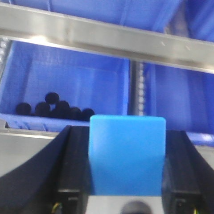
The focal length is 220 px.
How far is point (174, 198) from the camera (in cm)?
7.7
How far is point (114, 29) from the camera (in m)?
0.463
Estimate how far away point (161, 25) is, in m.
0.469
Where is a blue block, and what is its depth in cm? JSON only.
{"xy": [127, 156], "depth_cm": 10.0}
